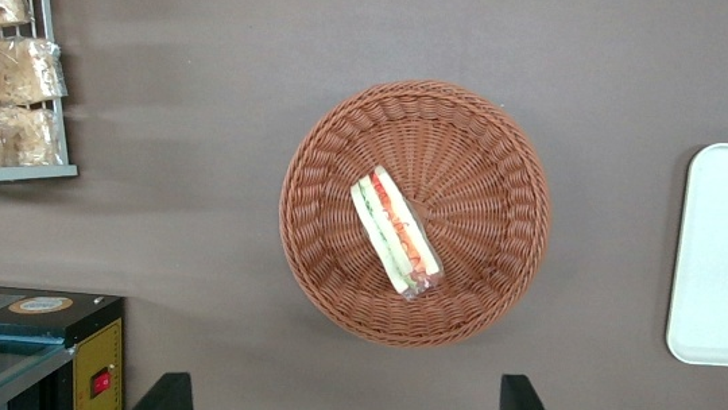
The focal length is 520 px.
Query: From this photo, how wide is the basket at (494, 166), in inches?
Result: 11.5 inches
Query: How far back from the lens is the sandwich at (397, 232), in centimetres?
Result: 52.9 centimetres
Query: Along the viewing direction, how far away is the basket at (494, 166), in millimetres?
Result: 599 millimetres
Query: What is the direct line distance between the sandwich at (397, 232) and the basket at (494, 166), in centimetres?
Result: 15.1 centimetres
